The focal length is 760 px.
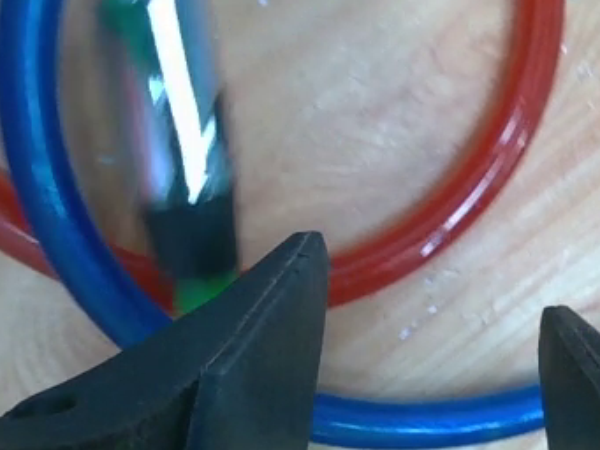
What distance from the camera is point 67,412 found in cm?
8.4

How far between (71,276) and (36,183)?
0.020 meters

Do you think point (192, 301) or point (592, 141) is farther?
point (592, 141)

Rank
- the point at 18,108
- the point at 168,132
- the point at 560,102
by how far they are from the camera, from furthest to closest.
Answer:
the point at 560,102, the point at 168,132, the point at 18,108

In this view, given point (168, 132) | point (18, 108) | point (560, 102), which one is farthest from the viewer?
point (560, 102)

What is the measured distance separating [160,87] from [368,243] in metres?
0.064

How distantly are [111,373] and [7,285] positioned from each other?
0.329 feet

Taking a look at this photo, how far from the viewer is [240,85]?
0.191 m

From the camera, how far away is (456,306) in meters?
0.205

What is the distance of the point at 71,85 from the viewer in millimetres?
185

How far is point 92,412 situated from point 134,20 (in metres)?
0.122

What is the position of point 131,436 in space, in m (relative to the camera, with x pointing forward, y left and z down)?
(0.070, 0.015, 0.019)

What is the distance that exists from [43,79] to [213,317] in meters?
0.075

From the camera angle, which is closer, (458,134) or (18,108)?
(18,108)

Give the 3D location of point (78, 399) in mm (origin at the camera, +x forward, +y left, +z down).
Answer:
(87, 23, 19)

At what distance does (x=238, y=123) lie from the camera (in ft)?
0.628

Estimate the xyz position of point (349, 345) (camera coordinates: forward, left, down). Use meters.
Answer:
(0.200, -0.014, 0.032)

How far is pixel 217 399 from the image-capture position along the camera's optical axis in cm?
9.0

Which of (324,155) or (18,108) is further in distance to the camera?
(324,155)

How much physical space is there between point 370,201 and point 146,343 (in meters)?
0.103

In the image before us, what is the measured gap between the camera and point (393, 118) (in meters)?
0.198

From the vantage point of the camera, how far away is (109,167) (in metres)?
0.187

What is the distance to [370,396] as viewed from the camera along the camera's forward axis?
203mm
